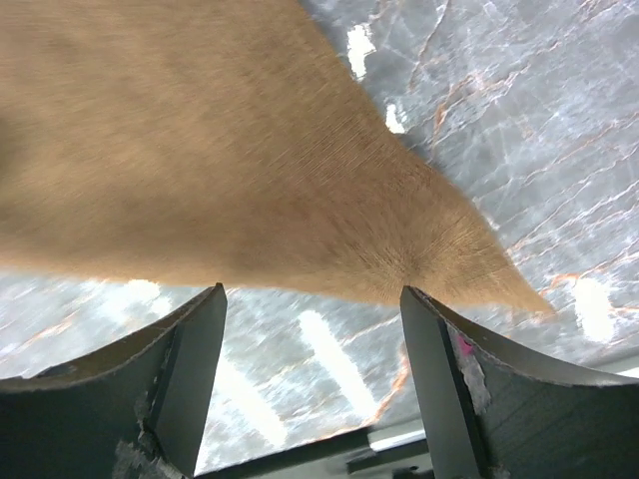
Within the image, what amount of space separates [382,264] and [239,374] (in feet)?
0.388

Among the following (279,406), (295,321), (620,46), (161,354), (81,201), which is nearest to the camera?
(161,354)

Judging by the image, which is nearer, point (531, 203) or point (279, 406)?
point (531, 203)

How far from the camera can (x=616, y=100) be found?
0.532ft

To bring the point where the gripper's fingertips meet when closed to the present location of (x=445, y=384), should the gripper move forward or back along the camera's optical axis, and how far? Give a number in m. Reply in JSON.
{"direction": "back", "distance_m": 0.051}

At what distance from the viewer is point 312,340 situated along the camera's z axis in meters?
0.231

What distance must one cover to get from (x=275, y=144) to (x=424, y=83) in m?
0.067

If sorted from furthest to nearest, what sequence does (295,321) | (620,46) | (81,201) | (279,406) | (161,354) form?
(279,406), (295,321), (81,201), (620,46), (161,354)

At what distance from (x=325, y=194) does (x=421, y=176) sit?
4.4cm

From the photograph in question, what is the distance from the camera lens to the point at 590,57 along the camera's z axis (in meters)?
0.154

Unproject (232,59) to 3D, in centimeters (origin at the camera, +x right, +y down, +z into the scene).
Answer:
(-3.3, -7.0, 15.0)

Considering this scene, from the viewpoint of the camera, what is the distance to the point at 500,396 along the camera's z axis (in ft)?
0.228

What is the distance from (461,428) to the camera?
0.088 meters

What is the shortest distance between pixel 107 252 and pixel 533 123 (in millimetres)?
209

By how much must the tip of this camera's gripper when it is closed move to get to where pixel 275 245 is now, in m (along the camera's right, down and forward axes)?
(-0.019, -0.018, 0.046)

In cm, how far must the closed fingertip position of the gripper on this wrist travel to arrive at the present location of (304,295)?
6.5

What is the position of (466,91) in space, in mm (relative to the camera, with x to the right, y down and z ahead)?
(61, -61, 159)

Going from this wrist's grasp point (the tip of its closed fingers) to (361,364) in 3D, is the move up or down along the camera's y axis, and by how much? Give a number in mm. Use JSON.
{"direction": "down", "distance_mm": 57}

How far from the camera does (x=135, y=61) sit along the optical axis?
0.491 ft

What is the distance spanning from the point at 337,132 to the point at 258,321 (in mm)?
116

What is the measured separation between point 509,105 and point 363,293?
114 mm

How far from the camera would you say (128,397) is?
73mm

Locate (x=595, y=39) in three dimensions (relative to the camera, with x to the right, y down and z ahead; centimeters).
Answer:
(10.8, -7.8, 15.0)

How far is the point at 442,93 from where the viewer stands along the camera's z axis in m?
0.160

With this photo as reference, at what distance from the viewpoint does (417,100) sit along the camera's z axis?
6.34 inches

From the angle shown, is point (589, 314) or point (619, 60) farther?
point (589, 314)

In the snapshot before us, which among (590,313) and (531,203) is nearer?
(531,203)
